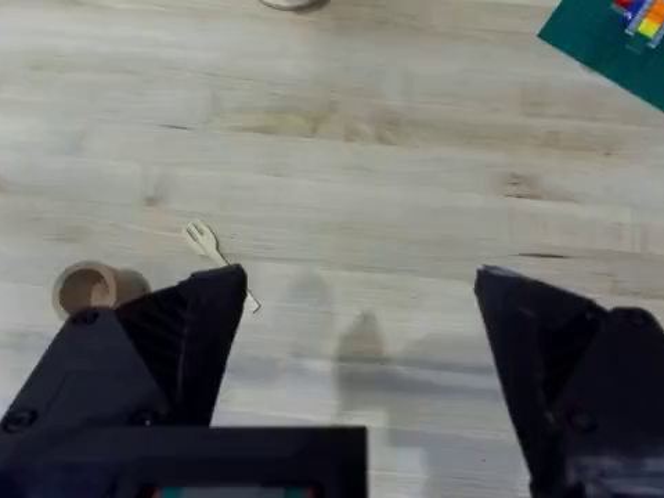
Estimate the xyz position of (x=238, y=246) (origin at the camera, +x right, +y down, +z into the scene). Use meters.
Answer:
(-0.094, -0.002, 0.519)

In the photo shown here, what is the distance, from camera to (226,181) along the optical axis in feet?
1.749

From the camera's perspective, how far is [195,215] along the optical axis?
20.81 inches

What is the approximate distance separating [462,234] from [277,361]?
223 millimetres

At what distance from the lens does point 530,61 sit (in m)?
0.537

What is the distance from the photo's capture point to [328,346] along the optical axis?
1.624ft

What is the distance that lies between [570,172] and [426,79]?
0.181m

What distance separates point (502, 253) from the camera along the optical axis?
0.500 m

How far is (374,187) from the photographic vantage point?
1.712 ft

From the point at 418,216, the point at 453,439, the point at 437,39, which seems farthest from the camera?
the point at 437,39

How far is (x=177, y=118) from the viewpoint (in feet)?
1.807

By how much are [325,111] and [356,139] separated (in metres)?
0.046

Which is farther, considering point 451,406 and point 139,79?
point 139,79

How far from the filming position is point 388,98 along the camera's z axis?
0.540 meters

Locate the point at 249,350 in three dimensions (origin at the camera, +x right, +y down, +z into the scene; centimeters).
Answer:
(-8.0, 9.9, 49.9)

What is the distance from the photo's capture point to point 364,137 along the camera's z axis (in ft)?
1.748

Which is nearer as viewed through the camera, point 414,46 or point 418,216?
point 418,216

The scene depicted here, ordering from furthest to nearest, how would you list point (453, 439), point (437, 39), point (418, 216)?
point (437, 39) > point (418, 216) > point (453, 439)

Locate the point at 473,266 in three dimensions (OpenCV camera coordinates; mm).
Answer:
(142, 17, 499)

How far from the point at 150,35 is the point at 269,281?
312mm

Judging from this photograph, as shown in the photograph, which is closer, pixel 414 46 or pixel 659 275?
pixel 659 275

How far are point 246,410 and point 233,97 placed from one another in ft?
1.066

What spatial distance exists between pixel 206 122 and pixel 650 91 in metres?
0.476
